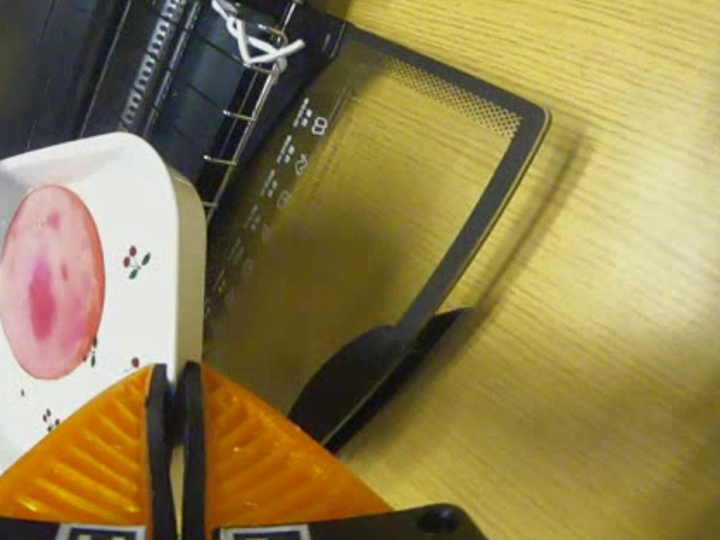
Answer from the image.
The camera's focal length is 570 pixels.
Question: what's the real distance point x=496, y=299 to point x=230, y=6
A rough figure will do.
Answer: Around 0.19 m, point to point.

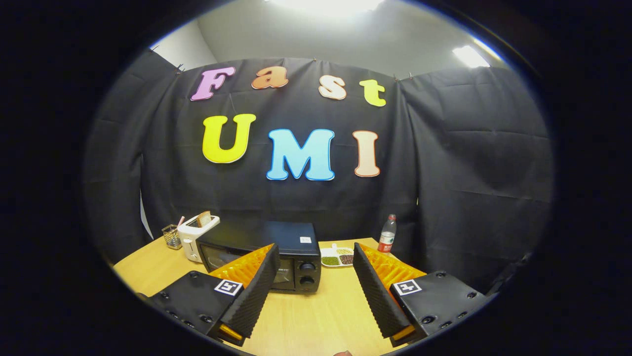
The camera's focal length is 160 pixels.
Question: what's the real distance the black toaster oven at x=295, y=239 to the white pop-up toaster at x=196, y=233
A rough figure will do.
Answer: Around 0.35 m, point to point.

